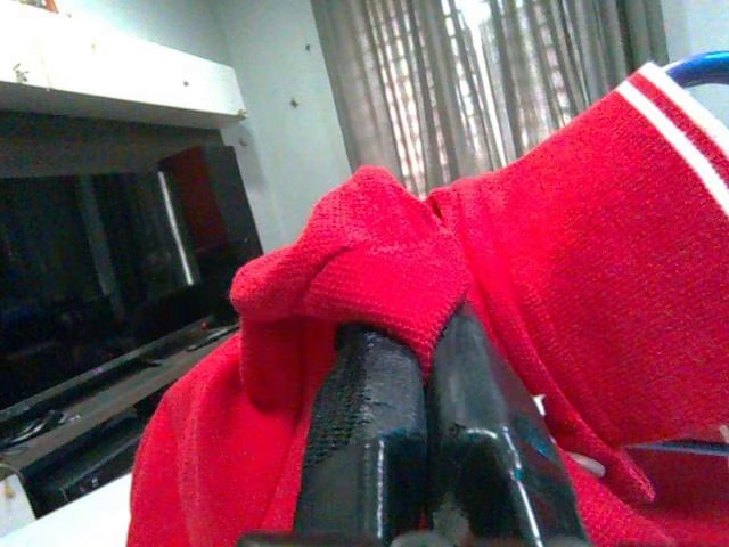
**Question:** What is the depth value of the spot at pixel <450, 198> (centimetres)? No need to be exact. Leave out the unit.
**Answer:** 11

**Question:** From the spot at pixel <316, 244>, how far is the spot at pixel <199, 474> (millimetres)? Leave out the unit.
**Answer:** 66

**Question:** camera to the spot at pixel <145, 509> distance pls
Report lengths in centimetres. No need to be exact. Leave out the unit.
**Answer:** 12

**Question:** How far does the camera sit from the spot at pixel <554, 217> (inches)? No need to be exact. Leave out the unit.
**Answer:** 4

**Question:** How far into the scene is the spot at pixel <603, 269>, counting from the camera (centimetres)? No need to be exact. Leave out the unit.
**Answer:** 8

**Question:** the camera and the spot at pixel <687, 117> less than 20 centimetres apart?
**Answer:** Yep.

